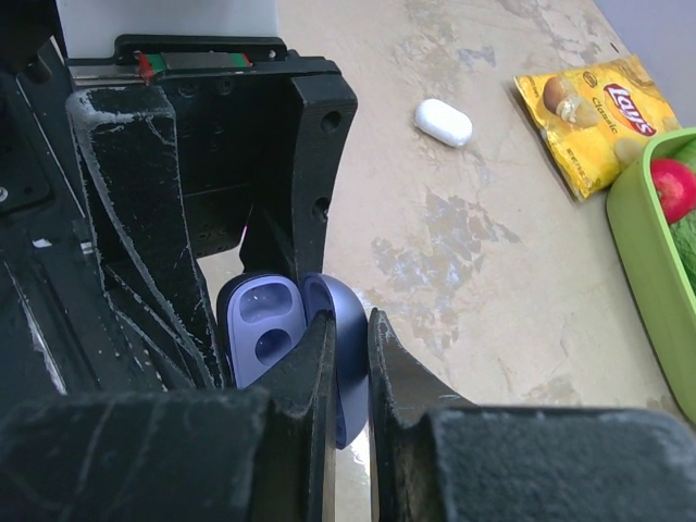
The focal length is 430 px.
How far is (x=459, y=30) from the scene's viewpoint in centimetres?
53.8

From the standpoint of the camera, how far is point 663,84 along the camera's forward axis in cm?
60.3

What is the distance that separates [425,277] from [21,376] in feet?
1.12

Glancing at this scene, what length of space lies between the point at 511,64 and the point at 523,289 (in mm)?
300

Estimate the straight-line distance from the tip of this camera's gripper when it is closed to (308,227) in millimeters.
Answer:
36

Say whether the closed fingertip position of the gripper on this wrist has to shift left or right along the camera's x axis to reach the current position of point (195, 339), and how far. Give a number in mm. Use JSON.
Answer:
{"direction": "left", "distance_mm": 51}

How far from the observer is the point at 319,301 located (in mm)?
146

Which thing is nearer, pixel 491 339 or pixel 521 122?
pixel 491 339

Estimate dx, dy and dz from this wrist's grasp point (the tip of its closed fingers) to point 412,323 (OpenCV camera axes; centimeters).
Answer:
(5.5, 3.5, 26.0)

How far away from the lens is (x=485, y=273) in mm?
447

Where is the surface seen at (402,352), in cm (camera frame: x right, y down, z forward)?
(1.1, 2.0, 10.2)

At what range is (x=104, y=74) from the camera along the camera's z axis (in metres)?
0.11

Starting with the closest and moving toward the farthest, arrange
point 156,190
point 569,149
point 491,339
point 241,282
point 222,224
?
point 156,190
point 241,282
point 222,224
point 491,339
point 569,149

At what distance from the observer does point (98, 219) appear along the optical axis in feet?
0.44

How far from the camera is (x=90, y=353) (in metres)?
0.33

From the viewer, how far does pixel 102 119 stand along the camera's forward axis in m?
0.10

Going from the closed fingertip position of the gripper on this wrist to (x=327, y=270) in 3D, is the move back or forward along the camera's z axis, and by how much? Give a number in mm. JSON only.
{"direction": "forward", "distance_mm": 251}

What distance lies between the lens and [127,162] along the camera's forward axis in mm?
106

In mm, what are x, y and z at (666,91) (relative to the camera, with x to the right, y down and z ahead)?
(442, -251, 604)

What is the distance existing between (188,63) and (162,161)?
2.9 cm

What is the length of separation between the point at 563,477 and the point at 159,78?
0.12 m

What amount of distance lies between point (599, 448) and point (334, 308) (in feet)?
0.35

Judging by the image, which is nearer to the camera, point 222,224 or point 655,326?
point 222,224

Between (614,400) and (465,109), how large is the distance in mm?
522

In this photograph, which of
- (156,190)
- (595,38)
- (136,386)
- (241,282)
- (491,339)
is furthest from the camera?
(595,38)

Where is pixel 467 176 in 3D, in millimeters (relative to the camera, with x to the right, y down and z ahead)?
(123, -101, 476)

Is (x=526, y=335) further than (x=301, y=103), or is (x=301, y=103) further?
(x=526, y=335)
